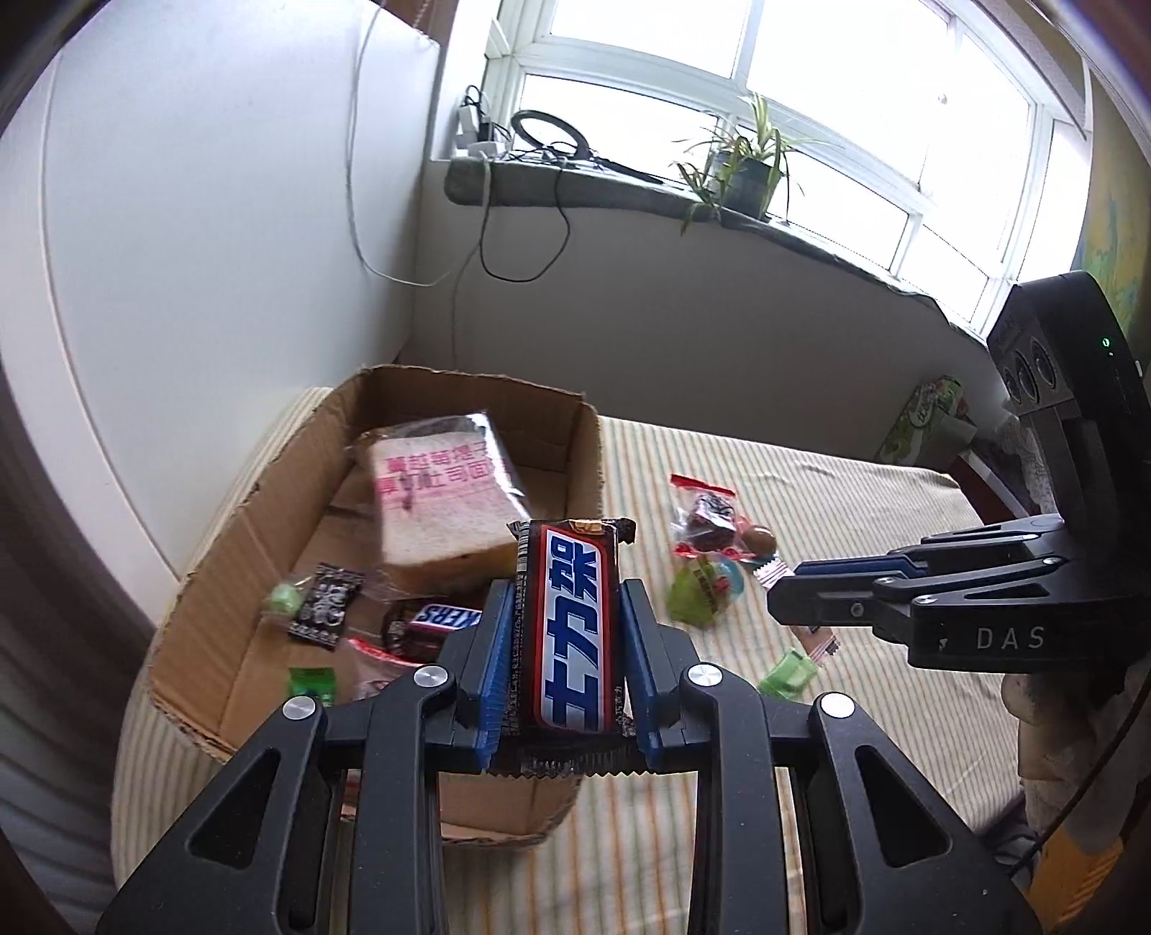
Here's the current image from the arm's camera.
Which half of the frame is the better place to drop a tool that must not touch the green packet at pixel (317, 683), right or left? right
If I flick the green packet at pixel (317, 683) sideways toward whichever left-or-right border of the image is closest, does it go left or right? left
